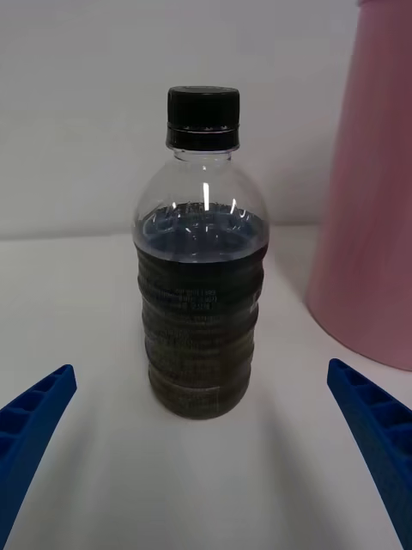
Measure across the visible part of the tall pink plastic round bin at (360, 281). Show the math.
Actual size ≈ 22.6 cm
Edges: (359, 20), (359, 352)
Apparent size = 352 - 20 = 332 px
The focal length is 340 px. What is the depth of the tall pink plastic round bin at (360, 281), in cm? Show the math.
Distance = focal length · actual size / apparent size = 340 · 22.6 / 332 = 23.1 cm
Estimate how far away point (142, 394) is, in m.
0.23
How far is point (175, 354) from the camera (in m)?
0.18
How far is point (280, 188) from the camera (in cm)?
42.7
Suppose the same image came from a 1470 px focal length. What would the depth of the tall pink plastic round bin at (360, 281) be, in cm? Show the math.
Distance = focal length · actual size / apparent size = 1470 · 22.6 / 332 = 100.1 cm
